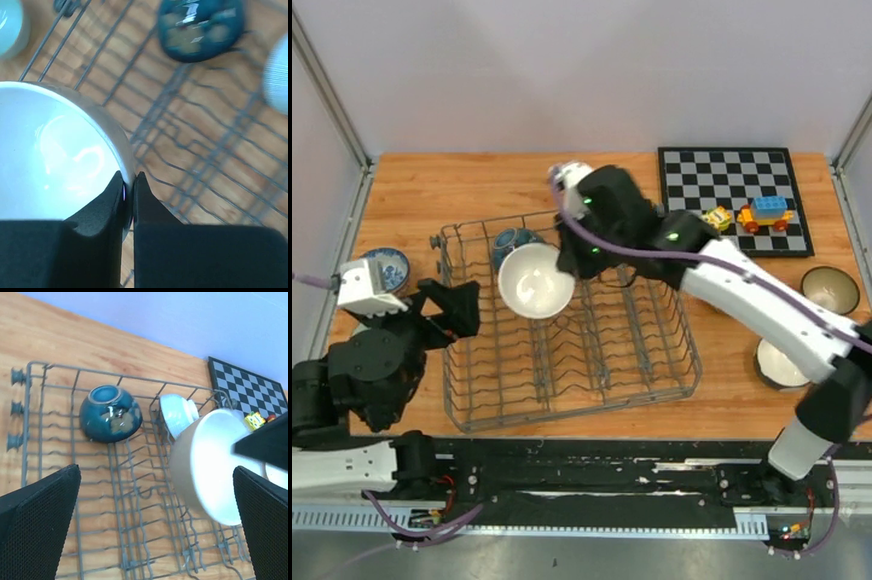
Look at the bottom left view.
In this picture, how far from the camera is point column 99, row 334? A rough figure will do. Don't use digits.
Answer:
Sixty-nine centimetres
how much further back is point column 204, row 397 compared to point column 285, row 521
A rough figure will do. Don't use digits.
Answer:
Sixty-five centimetres
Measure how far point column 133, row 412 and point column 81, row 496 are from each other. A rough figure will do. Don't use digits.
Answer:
Eighteen centimetres
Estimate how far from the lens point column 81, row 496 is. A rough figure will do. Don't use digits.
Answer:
Forty-six centimetres
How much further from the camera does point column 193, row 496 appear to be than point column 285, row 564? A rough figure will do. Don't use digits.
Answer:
Fourteen centimetres
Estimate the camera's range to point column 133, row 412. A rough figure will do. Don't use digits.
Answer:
Forty-eight centimetres
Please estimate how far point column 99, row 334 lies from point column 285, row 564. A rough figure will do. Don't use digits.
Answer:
Seventy centimetres
